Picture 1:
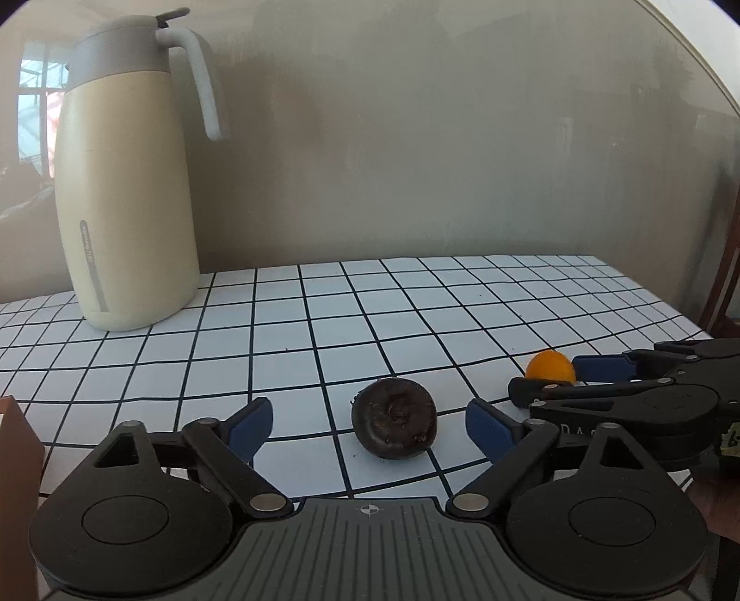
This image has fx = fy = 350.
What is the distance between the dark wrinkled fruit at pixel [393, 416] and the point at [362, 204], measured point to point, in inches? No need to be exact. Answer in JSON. {"value_in": 12}
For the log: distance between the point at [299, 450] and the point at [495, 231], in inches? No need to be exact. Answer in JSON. {"value_in": 16}
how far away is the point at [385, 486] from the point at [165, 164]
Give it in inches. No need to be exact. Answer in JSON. {"value_in": 11}
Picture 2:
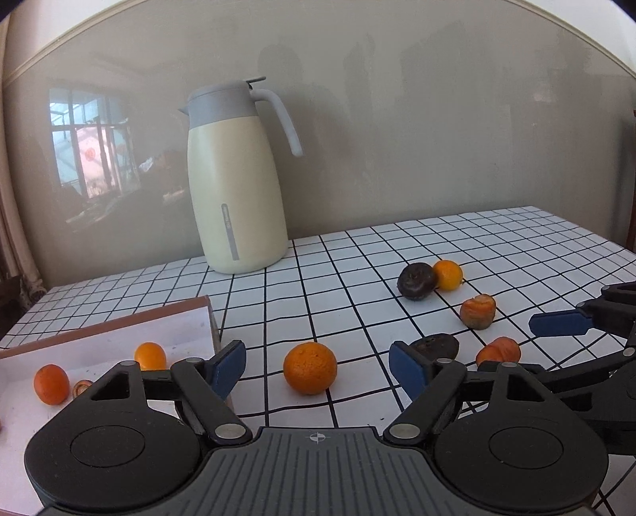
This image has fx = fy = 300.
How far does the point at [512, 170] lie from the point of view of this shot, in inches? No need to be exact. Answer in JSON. {"value_in": 22}
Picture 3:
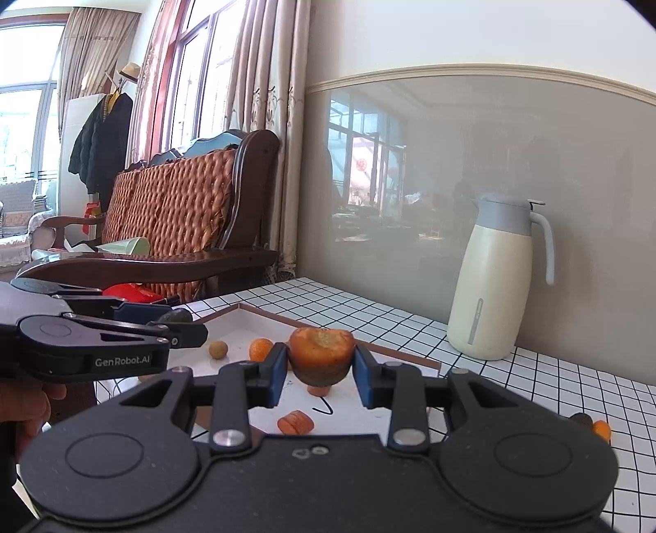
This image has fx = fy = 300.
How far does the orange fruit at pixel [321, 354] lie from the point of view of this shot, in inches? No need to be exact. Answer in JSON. {"value_in": 5}
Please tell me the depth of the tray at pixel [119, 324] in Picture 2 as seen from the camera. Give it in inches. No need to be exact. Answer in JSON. {"value_in": 10}
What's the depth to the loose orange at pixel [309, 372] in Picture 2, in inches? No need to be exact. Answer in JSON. {"value_in": 8}
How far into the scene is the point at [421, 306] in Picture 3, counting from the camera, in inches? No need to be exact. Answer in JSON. {"value_in": 26}
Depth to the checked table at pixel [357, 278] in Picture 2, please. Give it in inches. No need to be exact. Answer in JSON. {"value_in": 15}
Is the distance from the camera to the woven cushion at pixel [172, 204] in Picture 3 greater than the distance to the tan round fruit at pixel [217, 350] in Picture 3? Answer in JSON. {"value": true}
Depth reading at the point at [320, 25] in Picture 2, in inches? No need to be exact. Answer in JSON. {"value_in": 16}
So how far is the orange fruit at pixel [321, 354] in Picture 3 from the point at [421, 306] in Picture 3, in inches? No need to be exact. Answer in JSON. {"value_in": 24}
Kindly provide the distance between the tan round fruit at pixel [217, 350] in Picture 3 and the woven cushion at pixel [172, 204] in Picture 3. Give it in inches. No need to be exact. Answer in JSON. {"value_in": 31}
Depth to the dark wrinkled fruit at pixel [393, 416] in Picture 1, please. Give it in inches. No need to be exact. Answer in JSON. {"value_in": 6}
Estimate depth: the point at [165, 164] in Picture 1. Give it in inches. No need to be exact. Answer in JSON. {"value_in": 9}
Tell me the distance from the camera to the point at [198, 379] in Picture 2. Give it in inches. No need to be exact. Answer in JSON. {"value_in": 3}
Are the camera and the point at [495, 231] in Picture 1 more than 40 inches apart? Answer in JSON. {"value": false}
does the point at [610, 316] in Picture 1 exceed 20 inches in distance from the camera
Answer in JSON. {"value": false}
